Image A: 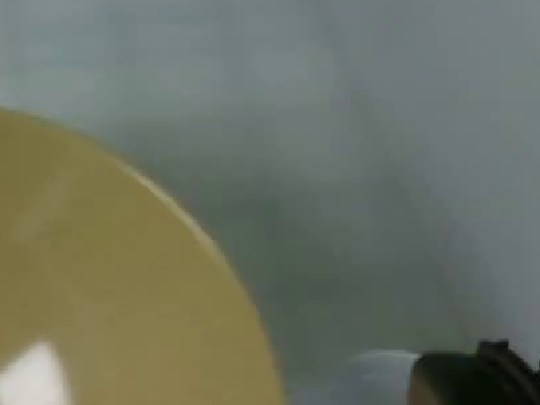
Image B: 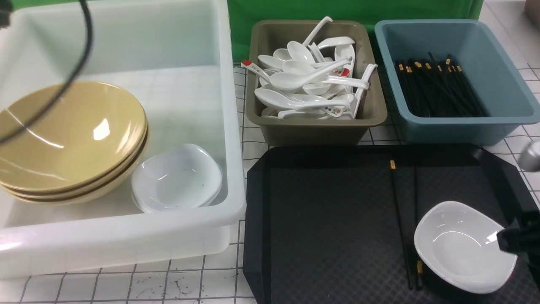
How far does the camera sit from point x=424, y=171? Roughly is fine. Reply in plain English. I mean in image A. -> The distance between the lens and point x=424, y=171 is 513 millimetres.
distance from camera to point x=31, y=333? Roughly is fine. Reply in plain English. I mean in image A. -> Looking through the camera, point x=31, y=333 is about 409 millimetres away.
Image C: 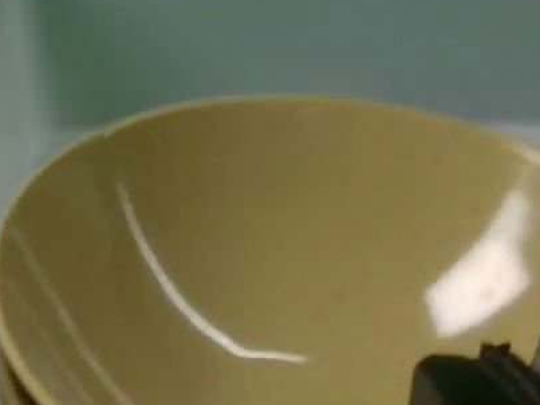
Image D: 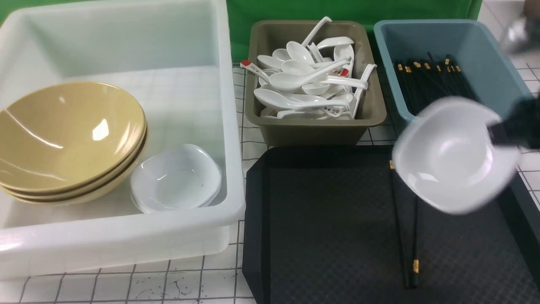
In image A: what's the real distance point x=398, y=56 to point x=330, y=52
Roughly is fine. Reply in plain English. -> A straight line from point x=398, y=56 to point x=330, y=52 would be 50 millimetres long.
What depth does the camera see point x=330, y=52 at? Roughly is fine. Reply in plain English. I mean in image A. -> The depth of point x=330, y=52 is 561 millimetres.
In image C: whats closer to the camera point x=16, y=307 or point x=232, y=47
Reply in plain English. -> Of point x=16, y=307 and point x=232, y=47, the one in front from the camera's view is point x=16, y=307.
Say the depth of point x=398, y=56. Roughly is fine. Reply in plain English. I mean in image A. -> The picture puts point x=398, y=56 at a depth of 519 millimetres.
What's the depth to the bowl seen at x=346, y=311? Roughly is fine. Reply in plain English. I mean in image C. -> The estimated depth of the bowl seen at x=346, y=311 from the camera is 470 millimetres.
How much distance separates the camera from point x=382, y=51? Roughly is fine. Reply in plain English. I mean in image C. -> The range from the camera to point x=382, y=51 is 695 millimetres.
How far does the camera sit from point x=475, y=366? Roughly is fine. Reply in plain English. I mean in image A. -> The distance between the camera and point x=475, y=366 comes out to 115 millimetres.
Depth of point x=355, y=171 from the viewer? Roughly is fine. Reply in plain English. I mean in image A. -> Point x=355, y=171 is at a depth of 533 millimetres.
